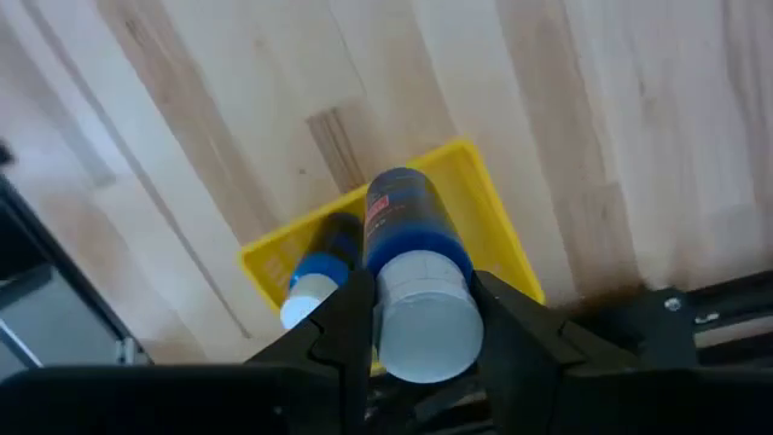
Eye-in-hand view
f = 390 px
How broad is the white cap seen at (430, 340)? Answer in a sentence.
To fit around the white cap seen at (430, 340), the fingers should spread 0.9 in.

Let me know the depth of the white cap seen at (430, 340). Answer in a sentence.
From the look of it, the white cap seen at (430, 340) is 3.6 in from the camera.

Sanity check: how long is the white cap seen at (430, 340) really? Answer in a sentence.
Taking its longest dimension, the white cap seen at (430, 340) measures about 1.3 in.

